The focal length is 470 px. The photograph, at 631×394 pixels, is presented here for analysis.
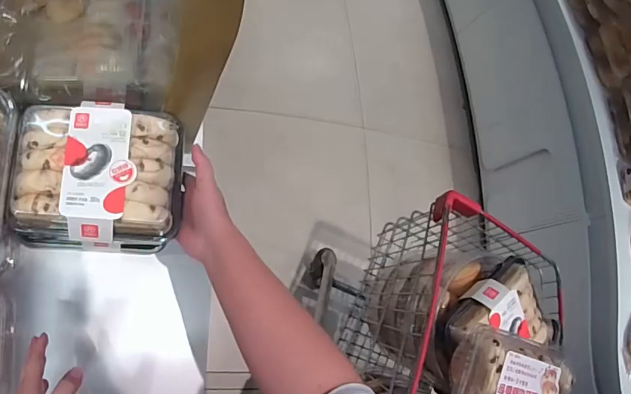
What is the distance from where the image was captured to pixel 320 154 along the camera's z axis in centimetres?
153.0

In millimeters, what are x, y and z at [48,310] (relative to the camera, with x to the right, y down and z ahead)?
(-361, 151, 543)

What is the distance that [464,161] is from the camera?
70.51 inches

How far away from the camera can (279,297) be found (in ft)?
1.469

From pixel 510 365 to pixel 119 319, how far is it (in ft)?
1.757

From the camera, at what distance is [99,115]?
473 millimetres

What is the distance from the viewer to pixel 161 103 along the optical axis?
0.581 meters

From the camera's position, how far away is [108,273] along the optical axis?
0.590 m

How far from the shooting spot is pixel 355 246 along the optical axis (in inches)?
58.95

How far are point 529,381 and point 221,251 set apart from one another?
44.7 cm

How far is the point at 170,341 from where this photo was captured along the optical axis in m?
0.604

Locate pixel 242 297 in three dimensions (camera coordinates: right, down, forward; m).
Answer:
(-0.072, 0.099, 0.446)

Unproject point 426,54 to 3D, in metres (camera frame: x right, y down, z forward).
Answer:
(0.506, -0.610, 1.900)

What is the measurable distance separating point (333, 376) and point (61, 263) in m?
0.423

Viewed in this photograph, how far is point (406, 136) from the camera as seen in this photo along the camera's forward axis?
170.7 cm
